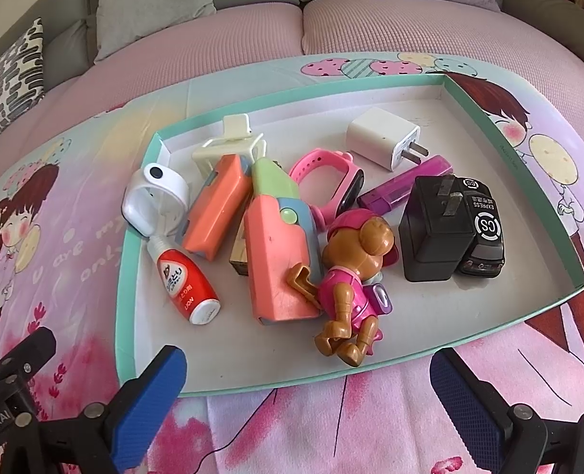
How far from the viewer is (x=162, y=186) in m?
0.174

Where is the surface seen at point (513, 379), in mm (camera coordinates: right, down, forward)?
(128, 80, 118)

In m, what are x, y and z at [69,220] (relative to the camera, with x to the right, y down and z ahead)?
(-0.251, -0.025, 0.262)

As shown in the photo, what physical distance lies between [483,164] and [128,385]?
0.268 m

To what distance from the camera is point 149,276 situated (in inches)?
7.78

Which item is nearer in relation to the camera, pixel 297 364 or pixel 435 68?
pixel 297 364

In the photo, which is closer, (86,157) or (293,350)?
(293,350)

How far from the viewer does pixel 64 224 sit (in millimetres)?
261

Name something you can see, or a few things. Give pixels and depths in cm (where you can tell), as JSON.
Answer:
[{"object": "white charger", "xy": [384, 138], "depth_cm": 19.4}, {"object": "black charger", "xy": [437, 226], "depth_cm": 12.7}, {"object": "white watch", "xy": [155, 202], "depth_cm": 18.7}, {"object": "pink watch", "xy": [328, 184]}, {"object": "shallow teal-rimmed tray", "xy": [529, 244], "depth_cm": 15.8}, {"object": "brown-and-pink toy dog", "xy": [355, 279], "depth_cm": 13.9}]

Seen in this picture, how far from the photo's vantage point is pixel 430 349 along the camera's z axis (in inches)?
5.47

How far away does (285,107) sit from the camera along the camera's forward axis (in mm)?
255

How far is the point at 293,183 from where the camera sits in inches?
7.25

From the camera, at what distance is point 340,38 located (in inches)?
16.25

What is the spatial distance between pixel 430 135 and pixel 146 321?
26.8 centimetres

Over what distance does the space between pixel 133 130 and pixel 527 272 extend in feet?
1.401

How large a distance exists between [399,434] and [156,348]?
158mm

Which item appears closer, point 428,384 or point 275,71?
point 428,384

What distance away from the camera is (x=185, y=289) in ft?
0.541
